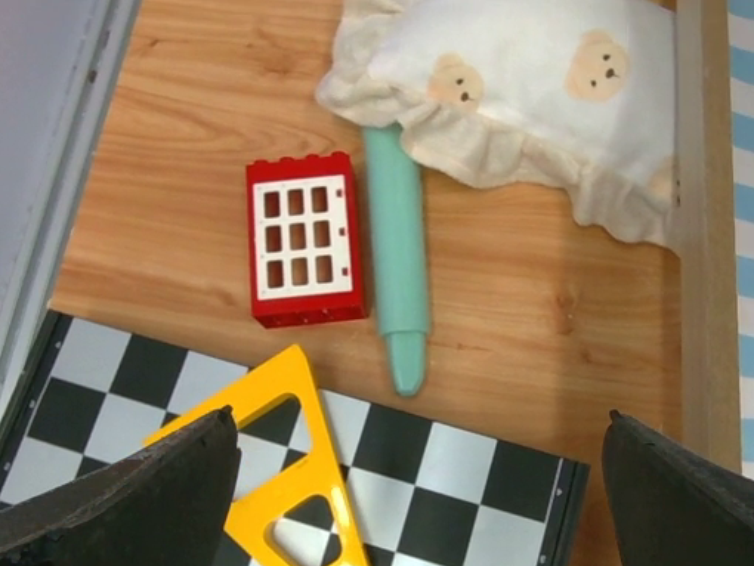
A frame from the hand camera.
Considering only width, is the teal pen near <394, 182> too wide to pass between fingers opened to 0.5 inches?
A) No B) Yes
B) Yes
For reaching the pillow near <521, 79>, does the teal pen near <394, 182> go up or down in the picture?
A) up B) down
A) up
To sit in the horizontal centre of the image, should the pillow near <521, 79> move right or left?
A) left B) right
A) left
